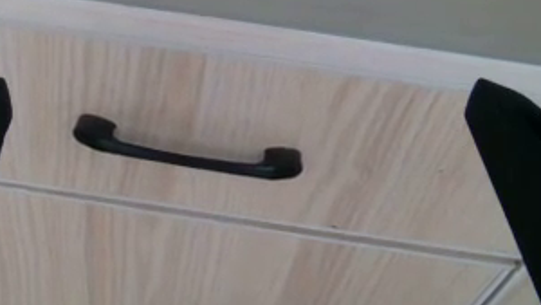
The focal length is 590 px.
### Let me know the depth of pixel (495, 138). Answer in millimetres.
Around 127 mm.

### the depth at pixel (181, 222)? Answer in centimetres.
35.1 cm from the camera.

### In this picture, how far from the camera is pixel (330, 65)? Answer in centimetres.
Roughly 27.9 cm.

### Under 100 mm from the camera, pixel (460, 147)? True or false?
False.

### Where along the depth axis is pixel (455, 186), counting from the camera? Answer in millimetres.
324 mm from the camera.

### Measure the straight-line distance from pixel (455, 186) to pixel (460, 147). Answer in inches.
They're about 1.0 in apart.

